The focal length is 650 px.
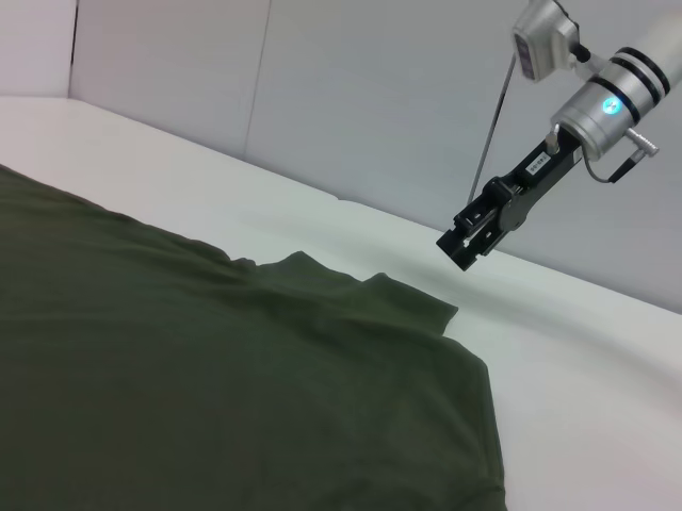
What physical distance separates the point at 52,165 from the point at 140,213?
0.557 ft

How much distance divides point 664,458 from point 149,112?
0.93 meters

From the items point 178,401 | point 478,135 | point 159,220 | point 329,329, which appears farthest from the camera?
point 478,135

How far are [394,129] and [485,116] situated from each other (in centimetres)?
12.8

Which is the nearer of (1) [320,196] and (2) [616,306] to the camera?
(2) [616,306]

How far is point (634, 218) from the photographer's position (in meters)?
0.80

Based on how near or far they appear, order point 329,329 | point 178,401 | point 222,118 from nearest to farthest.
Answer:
1. point 178,401
2. point 329,329
3. point 222,118

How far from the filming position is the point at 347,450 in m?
0.38

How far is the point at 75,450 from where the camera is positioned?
0.33m

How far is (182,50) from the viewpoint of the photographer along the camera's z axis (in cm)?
105.1

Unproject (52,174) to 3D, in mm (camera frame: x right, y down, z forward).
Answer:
(-322, -99, 751)

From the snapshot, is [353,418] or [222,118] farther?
[222,118]

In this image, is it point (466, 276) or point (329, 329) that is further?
point (466, 276)

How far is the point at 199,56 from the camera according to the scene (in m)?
1.04

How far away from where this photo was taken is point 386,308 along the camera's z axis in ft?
1.90

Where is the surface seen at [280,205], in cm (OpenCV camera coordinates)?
(-6.9, -7.0, 84.4)

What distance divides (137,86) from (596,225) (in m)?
0.76

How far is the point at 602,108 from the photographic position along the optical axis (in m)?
0.54

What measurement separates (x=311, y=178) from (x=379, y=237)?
22.6 centimetres

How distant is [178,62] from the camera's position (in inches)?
41.74

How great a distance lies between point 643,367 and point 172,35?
84.4 centimetres

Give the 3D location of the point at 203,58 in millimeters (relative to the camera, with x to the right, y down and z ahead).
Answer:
(-207, -321, 1038)

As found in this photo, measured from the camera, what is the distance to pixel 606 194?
81.1 centimetres
